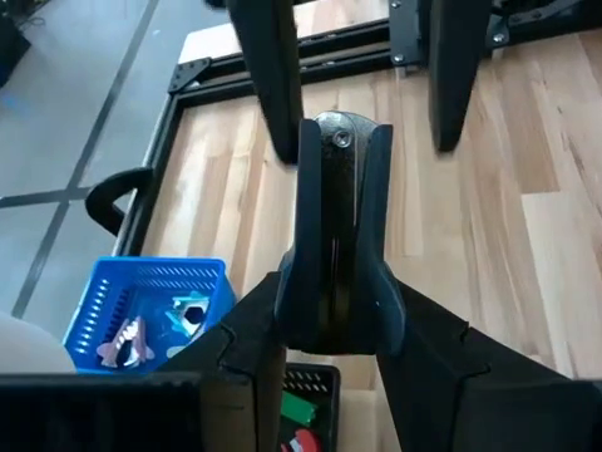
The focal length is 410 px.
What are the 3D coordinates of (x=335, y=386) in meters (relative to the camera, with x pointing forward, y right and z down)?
(0.284, 0.024, 0.112)

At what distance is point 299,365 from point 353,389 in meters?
0.06

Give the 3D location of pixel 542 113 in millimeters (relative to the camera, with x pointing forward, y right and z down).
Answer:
(417, 246, -115)

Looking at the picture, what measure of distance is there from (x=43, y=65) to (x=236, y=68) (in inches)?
119.37

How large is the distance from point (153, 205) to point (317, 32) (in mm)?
337

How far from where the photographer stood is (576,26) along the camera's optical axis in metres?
0.45

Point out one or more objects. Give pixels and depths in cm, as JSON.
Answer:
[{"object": "black stapler", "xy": [337, 214], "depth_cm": 9.2}]

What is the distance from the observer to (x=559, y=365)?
0.982 ft

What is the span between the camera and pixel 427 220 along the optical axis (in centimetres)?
39.3

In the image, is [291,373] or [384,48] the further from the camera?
[384,48]

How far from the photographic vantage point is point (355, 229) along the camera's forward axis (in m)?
0.09

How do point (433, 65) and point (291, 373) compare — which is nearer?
point (433, 65)

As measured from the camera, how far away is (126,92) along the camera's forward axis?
2312 mm

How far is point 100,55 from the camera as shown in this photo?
8.730 feet

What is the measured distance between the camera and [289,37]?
10.0cm

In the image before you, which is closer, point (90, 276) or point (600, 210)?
point (600, 210)

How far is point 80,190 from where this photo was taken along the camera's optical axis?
1.97 metres

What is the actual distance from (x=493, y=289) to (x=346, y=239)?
29.7 cm
